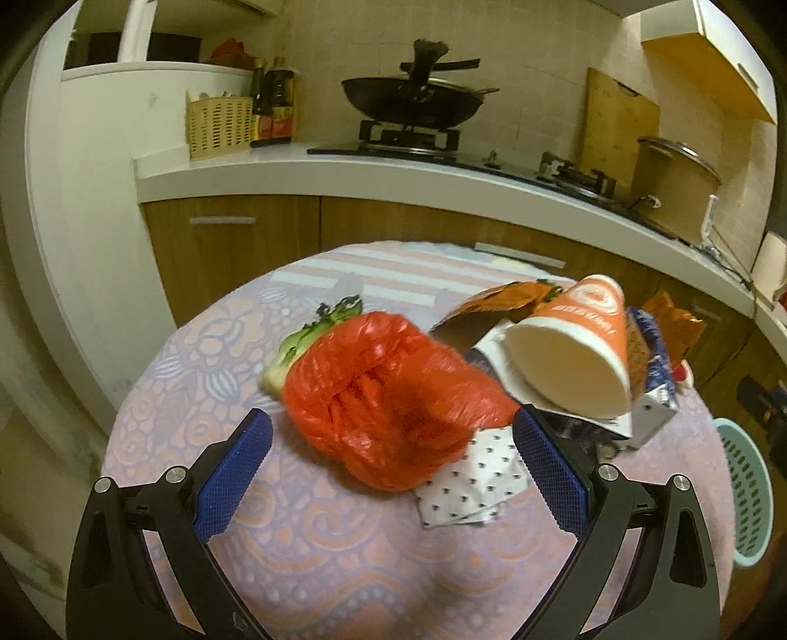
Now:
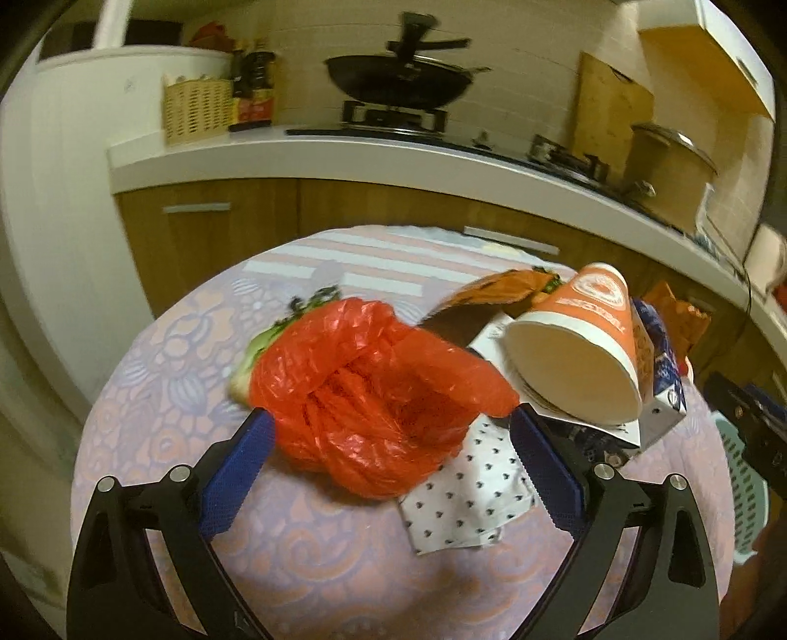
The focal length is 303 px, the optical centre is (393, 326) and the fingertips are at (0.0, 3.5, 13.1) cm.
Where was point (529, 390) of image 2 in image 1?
[529, 387]
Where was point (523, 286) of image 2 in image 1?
[525, 296]
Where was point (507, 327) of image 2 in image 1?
[508, 331]
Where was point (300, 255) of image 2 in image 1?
[323, 267]
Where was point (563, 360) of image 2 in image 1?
[558, 359]
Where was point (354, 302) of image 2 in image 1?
[375, 316]
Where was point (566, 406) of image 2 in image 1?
[562, 401]
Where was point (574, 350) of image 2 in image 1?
[568, 351]
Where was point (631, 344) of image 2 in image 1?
[622, 346]
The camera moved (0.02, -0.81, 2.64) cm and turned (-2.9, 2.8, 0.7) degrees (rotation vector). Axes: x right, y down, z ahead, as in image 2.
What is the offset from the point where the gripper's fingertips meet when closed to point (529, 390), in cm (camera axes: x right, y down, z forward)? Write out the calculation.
Same point in image 1: (529, 387)
Lens distortion: small
Corrected for the turn = (529, 387) rotated by (2.9, -2.8, -0.7) degrees = (511, 369)
Parallax in y = 369 - 390 = -21 px
Pixels from centre = 369 - 326 = 43 px
Depth = (focal length * move down - pixels from centre * move ahead) / parallax = (303 * (-0.81) - 43 * 2.64) / (-21) = (-245.43 - 113.52) / (-21) = -358.95 / (-21) = 17.1 cm
Right of the camera: about 8.5 cm
Down from the camera: about 4.0 cm
Offset = (right, down, depth) - fingertips = (8.5, 4.0, 17.1) - (0.0, 3.5, 13.1) = (8.5, 0.5, 4.0) cm
Is that point where the fingertips would close? no
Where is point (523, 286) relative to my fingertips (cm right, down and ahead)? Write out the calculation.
Same point in image 1: (525, 296)
Lens distortion: too large to triangulate
Depth by eye: about 20.5 cm
Right of the camera: about 9.5 cm
Down from the camera: about -2.9 cm
Offset = (right, down, depth) - fingertips = (9.5, -2.9, 20.5) - (0.0, 3.5, 13.1) = (9.5, -6.4, 7.4) cm
Is that point where the fingertips would close? no
